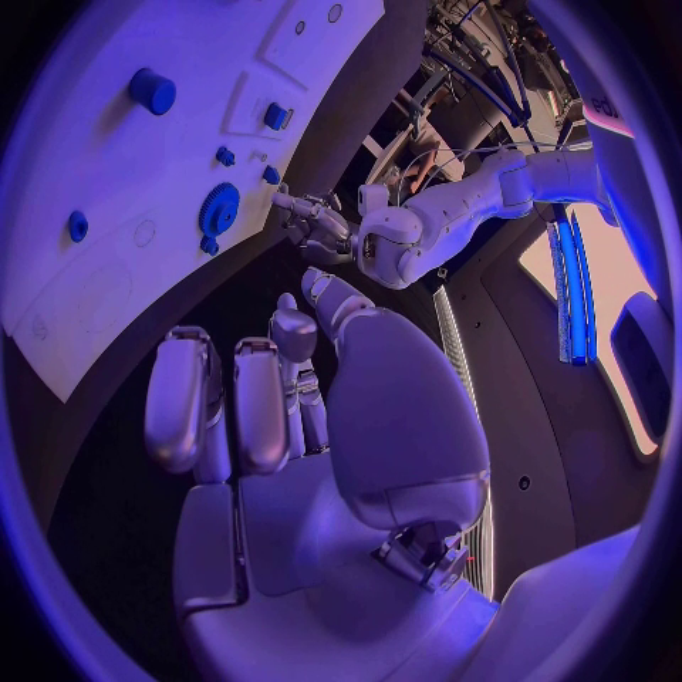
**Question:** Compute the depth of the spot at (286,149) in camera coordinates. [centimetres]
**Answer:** 23.6 cm

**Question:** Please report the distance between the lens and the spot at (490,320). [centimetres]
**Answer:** 169.2 cm

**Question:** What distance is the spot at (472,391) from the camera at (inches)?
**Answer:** 59.5 in

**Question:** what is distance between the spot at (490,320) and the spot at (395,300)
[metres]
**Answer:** 1.106 m

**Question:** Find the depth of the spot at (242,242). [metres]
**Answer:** 0.327 m

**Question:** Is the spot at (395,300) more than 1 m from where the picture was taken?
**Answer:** yes

